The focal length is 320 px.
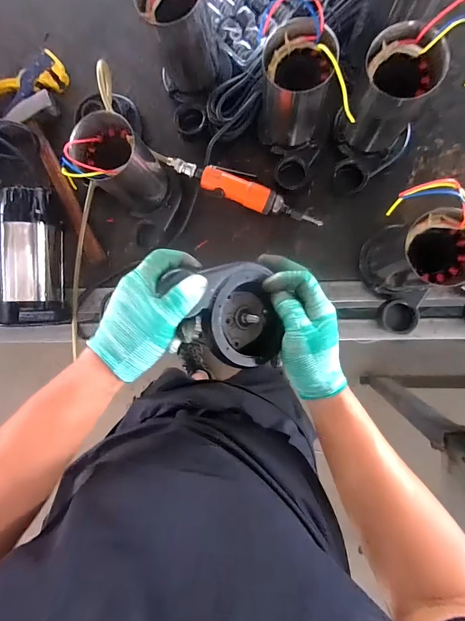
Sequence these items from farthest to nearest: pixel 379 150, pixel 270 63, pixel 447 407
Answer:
1. pixel 447 407
2. pixel 379 150
3. pixel 270 63

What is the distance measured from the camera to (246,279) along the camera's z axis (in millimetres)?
364

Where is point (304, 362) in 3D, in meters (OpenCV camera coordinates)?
(0.077, 0.055, 0.345)

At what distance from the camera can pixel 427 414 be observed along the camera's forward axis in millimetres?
822

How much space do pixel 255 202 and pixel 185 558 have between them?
0.470 meters

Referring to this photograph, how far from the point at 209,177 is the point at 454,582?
56.5 centimetres

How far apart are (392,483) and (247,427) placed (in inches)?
6.28

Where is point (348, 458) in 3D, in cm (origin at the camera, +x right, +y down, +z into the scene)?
(12.3, 15.7, 34.8)

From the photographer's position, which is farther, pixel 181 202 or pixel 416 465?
pixel 416 465

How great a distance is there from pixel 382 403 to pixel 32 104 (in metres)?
1.301

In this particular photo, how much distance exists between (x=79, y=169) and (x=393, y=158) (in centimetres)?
47.1

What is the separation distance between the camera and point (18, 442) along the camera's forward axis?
0.284 m

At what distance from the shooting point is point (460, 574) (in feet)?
0.969

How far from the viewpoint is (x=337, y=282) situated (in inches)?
22.31

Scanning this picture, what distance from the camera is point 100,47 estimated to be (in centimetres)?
60.3

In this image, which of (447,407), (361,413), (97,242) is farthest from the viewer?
(447,407)

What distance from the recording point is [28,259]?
1.767ft

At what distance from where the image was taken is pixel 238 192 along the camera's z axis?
1.733 ft

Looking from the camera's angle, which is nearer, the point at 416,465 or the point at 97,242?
the point at 97,242

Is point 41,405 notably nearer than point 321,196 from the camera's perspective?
Yes

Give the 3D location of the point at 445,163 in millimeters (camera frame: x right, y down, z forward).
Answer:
(350, -241, 527)

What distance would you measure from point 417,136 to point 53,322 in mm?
687

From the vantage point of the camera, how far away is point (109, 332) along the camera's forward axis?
0.986 ft
